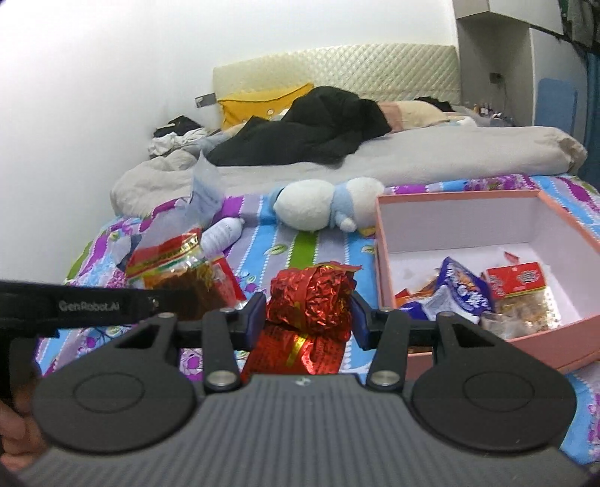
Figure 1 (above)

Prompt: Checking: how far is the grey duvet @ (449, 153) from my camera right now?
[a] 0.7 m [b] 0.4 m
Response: [a]

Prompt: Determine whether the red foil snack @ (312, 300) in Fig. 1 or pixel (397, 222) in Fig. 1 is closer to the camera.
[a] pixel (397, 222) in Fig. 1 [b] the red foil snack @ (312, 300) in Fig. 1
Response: [b]

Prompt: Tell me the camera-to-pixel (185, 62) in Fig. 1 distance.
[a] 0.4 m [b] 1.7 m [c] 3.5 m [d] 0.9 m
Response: [b]

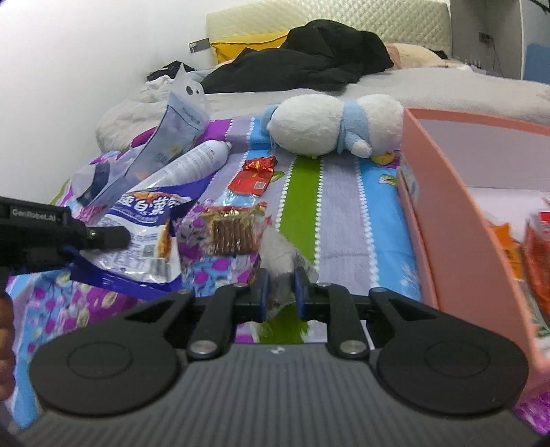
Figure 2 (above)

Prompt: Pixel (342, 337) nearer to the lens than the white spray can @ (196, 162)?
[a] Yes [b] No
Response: [a]

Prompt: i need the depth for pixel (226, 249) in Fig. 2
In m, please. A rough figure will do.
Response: 0.3 m

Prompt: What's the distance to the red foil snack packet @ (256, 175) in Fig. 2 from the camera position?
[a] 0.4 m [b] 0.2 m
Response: [a]

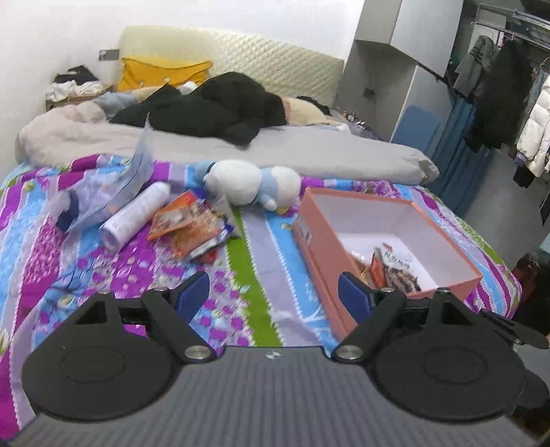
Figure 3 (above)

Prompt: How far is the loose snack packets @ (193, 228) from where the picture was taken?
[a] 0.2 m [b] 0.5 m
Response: [b]

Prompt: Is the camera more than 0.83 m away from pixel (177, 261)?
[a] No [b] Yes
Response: [a]

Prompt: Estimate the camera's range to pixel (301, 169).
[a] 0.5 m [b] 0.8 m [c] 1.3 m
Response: [b]

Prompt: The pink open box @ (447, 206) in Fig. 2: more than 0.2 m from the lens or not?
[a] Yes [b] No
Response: [b]

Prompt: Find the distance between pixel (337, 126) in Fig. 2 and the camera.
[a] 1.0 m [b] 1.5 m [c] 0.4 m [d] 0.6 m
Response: [c]

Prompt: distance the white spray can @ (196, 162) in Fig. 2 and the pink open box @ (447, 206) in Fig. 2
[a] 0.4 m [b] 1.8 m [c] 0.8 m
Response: [a]

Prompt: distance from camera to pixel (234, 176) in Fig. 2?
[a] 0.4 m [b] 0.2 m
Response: [a]

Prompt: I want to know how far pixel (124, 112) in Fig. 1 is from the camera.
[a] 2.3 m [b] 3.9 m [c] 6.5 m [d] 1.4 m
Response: [d]

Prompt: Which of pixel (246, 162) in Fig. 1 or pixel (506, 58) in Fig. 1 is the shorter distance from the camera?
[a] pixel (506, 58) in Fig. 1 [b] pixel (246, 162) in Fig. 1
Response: [b]

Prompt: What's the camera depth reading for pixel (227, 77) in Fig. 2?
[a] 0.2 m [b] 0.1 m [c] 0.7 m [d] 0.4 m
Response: [c]

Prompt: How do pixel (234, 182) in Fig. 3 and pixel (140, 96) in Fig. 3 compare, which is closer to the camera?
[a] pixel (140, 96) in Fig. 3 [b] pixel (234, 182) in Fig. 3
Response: [b]

